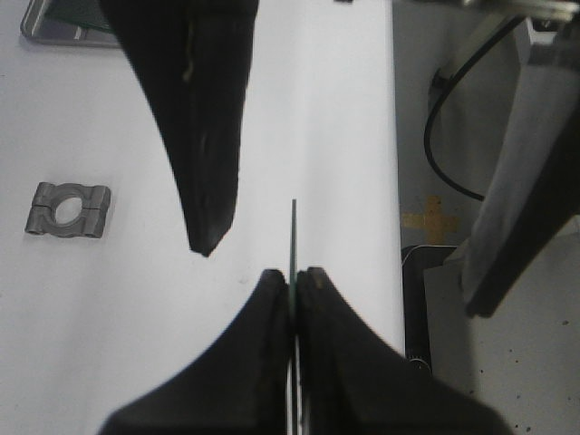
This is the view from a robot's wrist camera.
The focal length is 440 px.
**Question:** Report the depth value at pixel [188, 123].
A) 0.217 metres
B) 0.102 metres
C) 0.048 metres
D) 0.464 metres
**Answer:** B)

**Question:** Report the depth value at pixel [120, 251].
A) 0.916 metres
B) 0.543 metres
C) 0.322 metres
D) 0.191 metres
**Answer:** C)

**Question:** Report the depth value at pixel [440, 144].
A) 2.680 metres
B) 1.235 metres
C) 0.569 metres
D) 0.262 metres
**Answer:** B)

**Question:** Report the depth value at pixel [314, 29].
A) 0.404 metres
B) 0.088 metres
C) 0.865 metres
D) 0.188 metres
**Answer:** A)

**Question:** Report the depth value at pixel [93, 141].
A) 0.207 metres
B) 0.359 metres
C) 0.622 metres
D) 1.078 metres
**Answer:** B)

